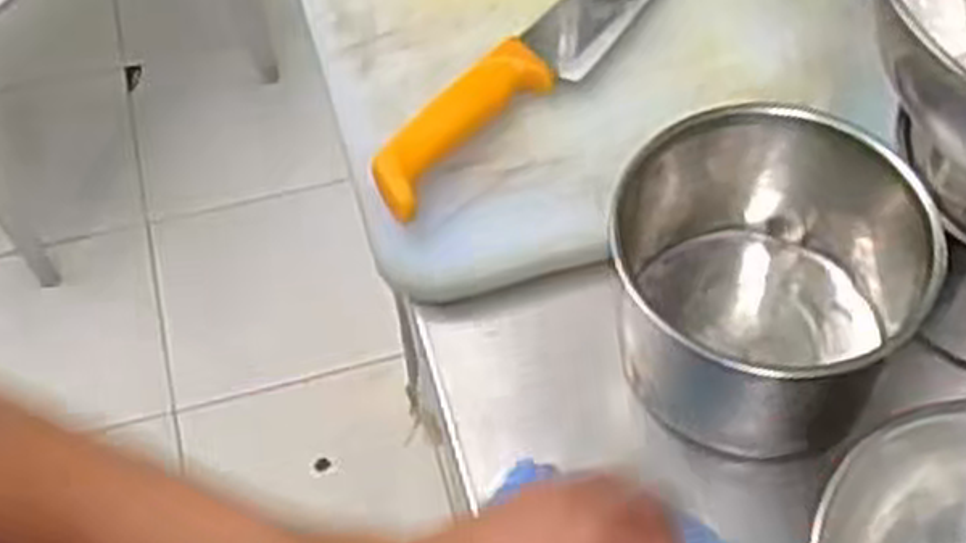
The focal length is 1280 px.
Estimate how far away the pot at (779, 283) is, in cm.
65.4
